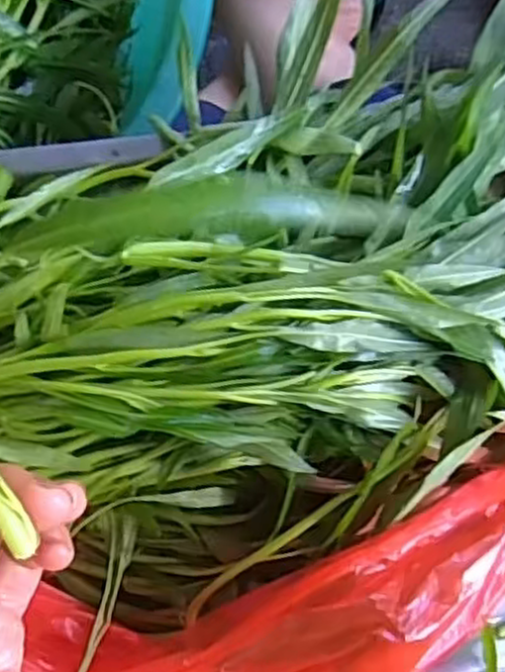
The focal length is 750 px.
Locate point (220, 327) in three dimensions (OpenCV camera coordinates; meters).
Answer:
(-0.012, -0.003, 0.282)

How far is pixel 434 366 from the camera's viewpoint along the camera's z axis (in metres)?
0.321

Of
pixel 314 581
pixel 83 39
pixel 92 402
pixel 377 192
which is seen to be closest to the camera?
pixel 92 402

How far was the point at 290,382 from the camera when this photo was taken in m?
0.296

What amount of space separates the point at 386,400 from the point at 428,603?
0.281ft

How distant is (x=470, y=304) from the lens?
0.322 metres

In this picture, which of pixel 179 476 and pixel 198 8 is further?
pixel 198 8

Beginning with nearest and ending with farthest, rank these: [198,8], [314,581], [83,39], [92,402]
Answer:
[92,402] → [314,581] → [198,8] → [83,39]

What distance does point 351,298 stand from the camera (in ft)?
0.964

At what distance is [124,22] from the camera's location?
483 mm

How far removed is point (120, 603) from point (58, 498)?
165 mm

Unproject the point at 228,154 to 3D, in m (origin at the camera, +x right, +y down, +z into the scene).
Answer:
(-0.011, -0.076, 0.327)

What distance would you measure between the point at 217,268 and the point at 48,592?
6.14 inches

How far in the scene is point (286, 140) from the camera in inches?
13.57

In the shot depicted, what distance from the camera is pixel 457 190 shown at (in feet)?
1.116

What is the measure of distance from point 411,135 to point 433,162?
18mm

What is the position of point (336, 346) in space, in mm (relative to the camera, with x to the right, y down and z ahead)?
(32, 5, 288)

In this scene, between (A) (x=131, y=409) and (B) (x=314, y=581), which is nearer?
(A) (x=131, y=409)

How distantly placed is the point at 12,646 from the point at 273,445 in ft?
0.383

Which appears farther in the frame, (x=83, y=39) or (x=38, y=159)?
(x=83, y=39)

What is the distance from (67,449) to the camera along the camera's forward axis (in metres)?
0.285

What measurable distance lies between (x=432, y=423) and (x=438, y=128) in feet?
0.425

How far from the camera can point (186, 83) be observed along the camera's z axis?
0.359m
